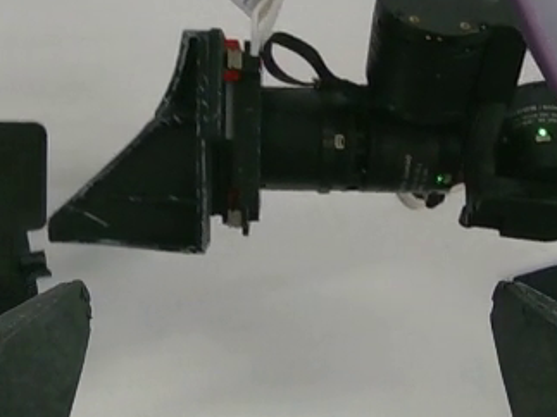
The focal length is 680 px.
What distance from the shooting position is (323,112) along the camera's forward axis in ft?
1.13

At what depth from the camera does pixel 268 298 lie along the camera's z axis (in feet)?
1.79

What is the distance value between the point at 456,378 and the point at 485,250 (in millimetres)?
155

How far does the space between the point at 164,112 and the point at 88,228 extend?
6.8 centimetres

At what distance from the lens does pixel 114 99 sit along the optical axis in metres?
0.59

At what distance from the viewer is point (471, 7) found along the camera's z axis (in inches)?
11.73

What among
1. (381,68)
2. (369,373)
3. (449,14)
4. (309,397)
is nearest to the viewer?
(449,14)

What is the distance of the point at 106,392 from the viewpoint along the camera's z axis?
1.491 ft

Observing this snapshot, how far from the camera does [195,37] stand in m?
0.30

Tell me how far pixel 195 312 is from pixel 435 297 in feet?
0.76

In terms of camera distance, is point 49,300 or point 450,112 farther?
point 450,112

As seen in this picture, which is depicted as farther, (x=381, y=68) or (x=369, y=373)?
(x=369, y=373)

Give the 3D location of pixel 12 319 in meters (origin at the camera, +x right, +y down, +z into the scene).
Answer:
(-0.046, 0.019, 0.117)

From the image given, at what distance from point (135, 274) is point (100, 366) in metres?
0.08

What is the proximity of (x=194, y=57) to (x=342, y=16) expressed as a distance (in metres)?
0.54

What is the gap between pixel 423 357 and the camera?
576 mm

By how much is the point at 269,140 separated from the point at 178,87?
59mm

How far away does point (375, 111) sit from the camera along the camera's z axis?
0.34m

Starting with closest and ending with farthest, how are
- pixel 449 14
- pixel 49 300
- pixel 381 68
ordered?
pixel 49 300 → pixel 449 14 → pixel 381 68

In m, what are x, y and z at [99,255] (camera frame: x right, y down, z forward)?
(-0.133, 0.035, 0.508)

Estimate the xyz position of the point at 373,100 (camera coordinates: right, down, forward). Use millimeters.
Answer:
(47, -54, 336)

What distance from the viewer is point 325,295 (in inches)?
22.43

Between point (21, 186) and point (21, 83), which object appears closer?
point (21, 186)
